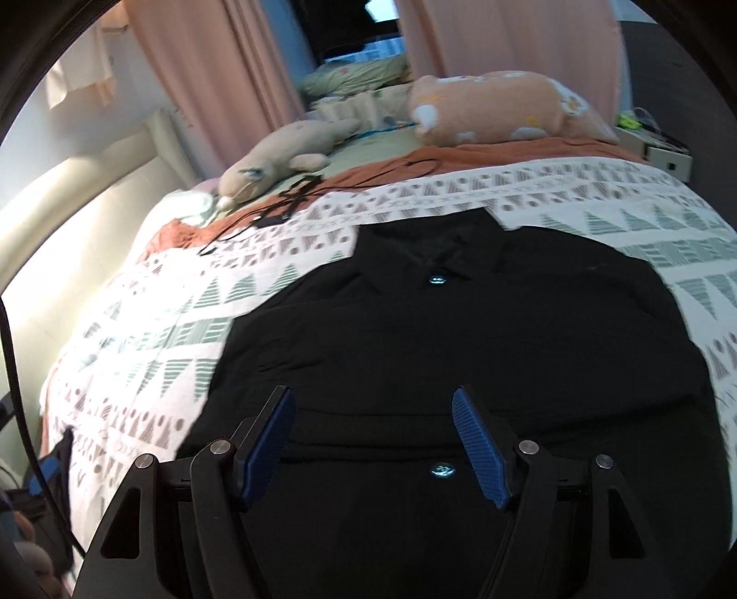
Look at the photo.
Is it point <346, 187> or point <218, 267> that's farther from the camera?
point <346, 187>
